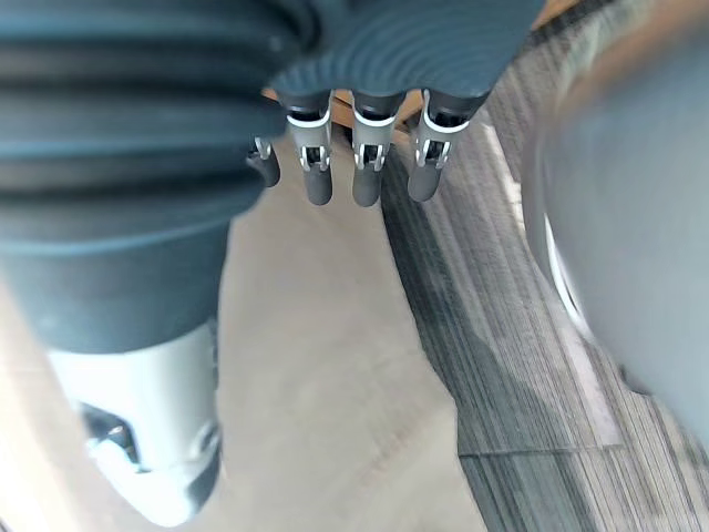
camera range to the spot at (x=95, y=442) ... 6.7 cm
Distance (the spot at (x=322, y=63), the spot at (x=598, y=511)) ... 83.6 cm
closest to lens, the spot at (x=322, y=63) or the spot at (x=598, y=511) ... the spot at (x=322, y=63)
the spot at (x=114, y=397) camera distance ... 6.3 cm
